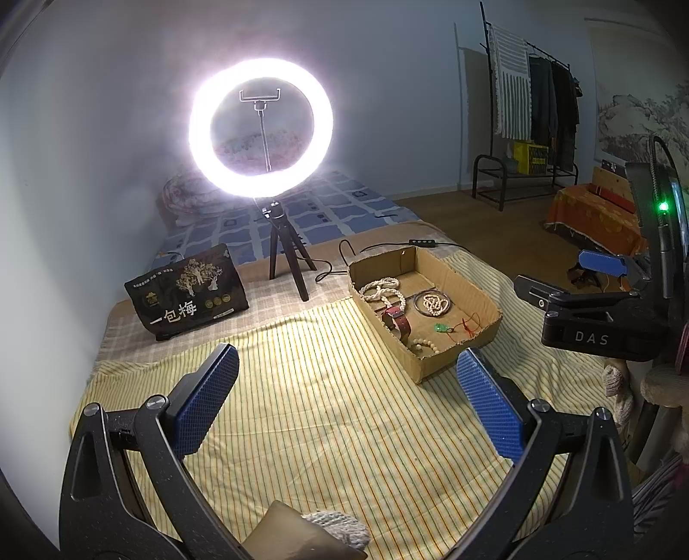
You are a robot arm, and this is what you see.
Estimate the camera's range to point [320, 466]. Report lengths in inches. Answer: 10.2 in
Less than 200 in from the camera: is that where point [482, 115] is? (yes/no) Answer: yes
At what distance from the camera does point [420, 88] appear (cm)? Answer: 162.0 cm
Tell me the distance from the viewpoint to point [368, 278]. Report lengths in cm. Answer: 54.6 cm
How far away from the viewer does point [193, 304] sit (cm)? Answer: 47.0 cm
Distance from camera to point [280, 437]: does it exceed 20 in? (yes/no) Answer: no
